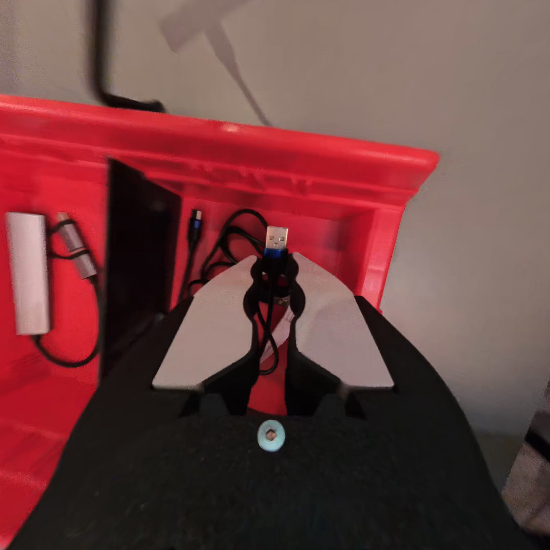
The additional distance from the camera to the black divider located at (x=139, y=253), beyond the red bin located at (x=238, y=139), is 64 millimeters.
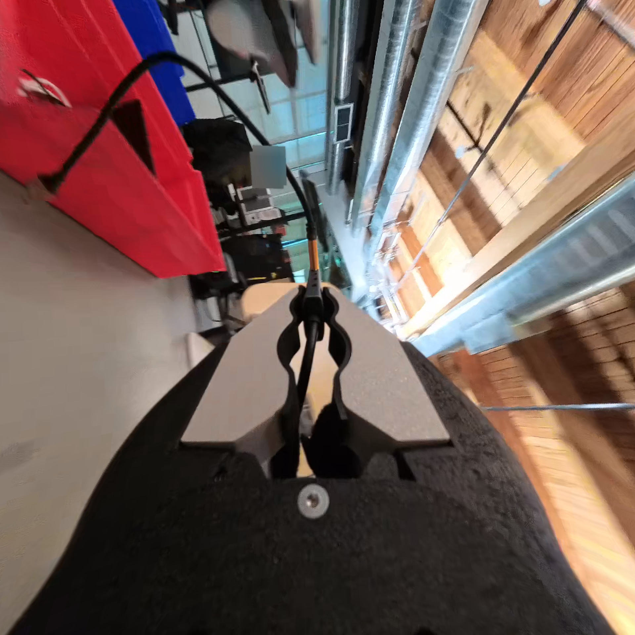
The additional distance from the camera to pixel (x=632, y=587), beyond pixel (x=516, y=268), is 705 millimeters.
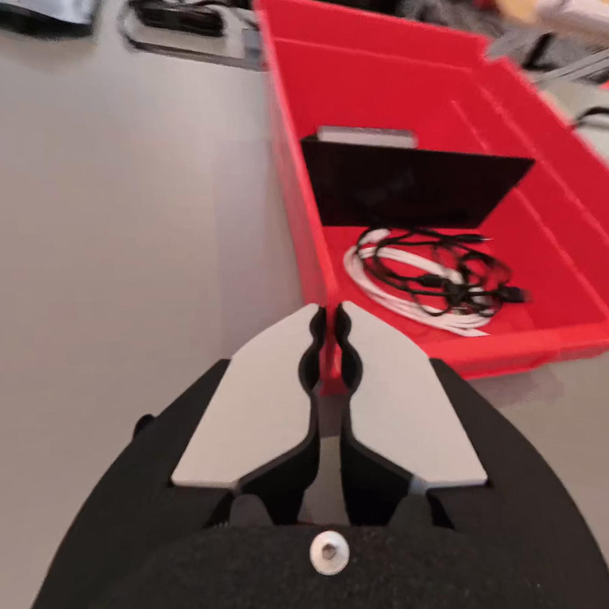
The additional distance from the camera to pixel (x=173, y=333), beyond pixel (x=343, y=422), is 135 millimeters.
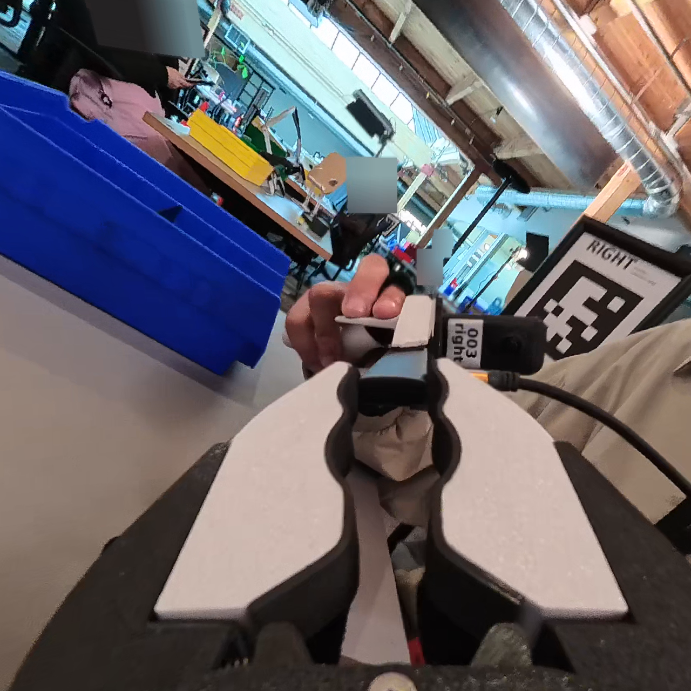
The additional distance from the camera to the blue bin located at (x=76, y=218), beyond pixel (x=512, y=462), is 300 millimeters.
